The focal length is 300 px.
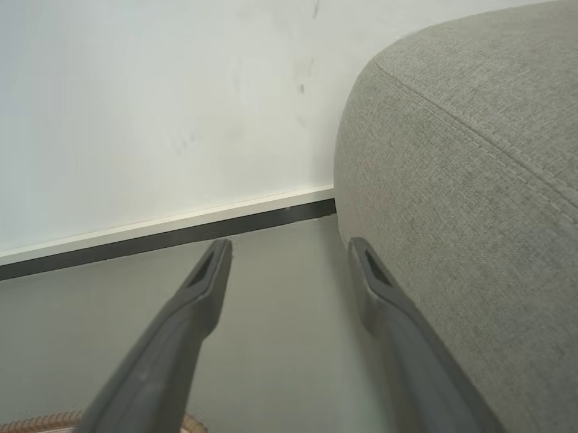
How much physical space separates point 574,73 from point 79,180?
0.60 meters

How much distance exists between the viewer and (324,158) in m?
0.51

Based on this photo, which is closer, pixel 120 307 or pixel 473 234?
pixel 473 234

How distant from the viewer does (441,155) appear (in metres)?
0.17

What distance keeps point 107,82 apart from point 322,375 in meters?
0.49

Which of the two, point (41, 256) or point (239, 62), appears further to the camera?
point (41, 256)

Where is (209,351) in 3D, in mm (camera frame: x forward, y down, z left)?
(411, 196, 116)

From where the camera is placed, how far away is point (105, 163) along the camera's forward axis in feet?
1.56

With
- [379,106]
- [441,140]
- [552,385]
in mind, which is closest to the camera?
[552,385]

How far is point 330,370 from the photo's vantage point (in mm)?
364

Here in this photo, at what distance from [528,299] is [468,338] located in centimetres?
3.8

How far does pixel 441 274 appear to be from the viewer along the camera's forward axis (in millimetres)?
155

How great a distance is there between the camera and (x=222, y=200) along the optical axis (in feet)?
1.77

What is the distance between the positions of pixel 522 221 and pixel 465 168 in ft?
0.14

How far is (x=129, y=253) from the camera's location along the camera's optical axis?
1.930 ft

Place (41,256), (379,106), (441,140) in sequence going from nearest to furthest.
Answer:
(441,140) → (379,106) → (41,256)

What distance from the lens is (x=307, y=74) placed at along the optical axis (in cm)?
42.4

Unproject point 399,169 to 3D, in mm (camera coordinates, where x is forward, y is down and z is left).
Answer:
(202, -33, -77)

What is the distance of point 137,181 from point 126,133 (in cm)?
8.5

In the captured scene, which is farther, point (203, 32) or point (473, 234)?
point (203, 32)

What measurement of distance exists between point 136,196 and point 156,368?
1.704 feet

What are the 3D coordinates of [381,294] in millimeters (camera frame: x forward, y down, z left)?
(76, 21, -25)

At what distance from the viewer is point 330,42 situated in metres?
0.40
